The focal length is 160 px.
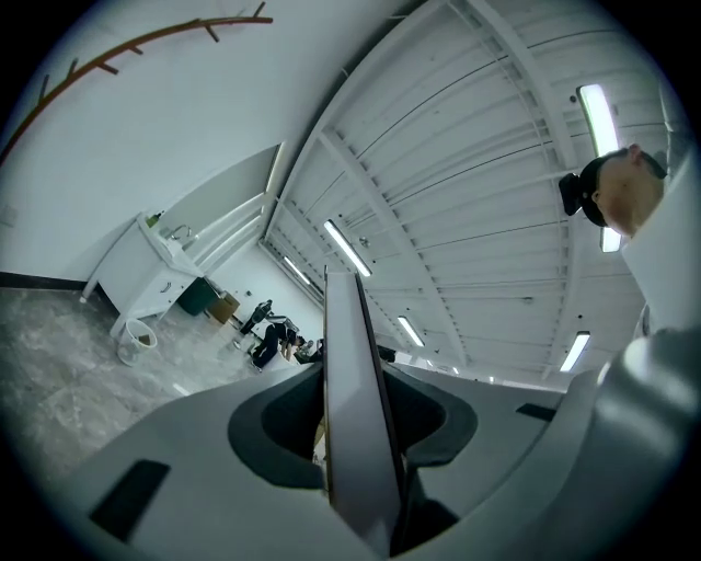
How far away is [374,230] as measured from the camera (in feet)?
8.45

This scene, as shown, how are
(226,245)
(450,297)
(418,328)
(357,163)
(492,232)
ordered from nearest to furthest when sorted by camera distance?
(492,232), (357,163), (450,297), (226,245), (418,328)

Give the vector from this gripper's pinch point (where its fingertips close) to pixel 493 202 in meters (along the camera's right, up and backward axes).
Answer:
(1.401, 0.856, -1.129)

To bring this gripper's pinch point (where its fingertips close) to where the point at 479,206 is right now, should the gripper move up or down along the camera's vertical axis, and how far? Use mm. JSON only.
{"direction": "up", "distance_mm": 847}

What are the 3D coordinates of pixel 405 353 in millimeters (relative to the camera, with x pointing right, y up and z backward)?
(1742, -2198, -4848)

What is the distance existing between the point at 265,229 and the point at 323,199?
2839 mm

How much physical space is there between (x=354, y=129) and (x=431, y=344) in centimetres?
494.0

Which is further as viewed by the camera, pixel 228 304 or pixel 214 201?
pixel 228 304

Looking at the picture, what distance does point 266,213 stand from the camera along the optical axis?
379.6cm

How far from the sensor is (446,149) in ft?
3.88

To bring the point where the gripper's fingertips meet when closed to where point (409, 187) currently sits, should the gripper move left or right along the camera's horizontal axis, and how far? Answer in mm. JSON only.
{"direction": "right", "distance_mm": 678}

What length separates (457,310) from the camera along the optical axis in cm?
271.1

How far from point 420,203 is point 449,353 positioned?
3969 mm

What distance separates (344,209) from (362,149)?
1.05m

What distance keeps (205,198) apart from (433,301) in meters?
3.77

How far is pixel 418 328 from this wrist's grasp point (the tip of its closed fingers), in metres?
4.45

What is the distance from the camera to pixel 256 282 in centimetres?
500.1

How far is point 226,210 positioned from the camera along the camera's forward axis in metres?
2.35

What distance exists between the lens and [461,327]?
295.1cm

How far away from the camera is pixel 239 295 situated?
476.0 centimetres

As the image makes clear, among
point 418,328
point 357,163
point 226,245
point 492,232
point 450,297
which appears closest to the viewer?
point 492,232

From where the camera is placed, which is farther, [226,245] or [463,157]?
[226,245]

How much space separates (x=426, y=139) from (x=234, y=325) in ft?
19.56

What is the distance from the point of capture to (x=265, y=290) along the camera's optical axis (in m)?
5.13

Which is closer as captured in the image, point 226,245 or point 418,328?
point 226,245

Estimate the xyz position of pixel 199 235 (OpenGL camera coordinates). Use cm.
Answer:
(-257.0, 83.0, -221.0)

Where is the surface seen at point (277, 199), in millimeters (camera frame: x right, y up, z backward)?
(-1556, 1795, -3183)
